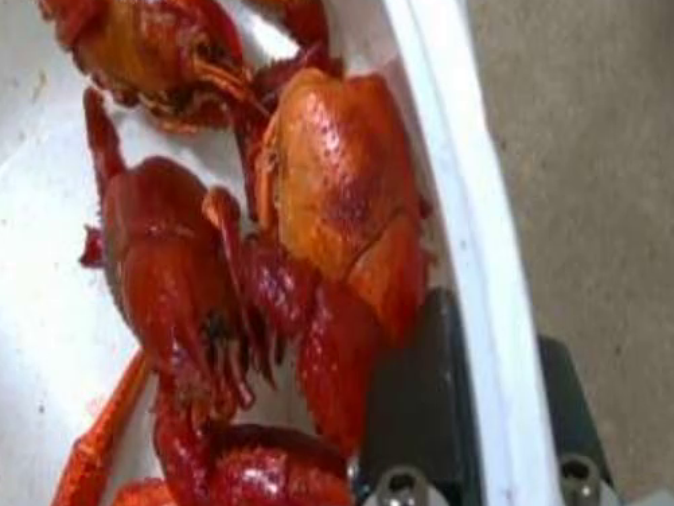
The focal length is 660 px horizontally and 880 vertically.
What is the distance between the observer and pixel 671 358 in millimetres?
618

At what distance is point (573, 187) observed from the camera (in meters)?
0.665

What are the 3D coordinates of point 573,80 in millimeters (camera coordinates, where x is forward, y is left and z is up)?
(671, -249, 136)

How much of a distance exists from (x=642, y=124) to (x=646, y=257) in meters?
0.101

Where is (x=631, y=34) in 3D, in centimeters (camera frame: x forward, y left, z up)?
(64.9, -30.2, 16.8)

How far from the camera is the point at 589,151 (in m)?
0.660

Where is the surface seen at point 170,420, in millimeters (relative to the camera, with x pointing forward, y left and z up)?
(174, 42, -32)

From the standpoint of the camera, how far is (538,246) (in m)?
0.678

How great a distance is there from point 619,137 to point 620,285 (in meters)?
0.113

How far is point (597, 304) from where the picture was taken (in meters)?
0.650

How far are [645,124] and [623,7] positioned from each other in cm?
9.5

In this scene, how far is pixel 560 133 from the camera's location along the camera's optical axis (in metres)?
0.674

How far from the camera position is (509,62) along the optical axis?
0.702 metres

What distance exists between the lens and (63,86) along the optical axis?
0.219 metres

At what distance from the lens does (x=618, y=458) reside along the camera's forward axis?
639 mm
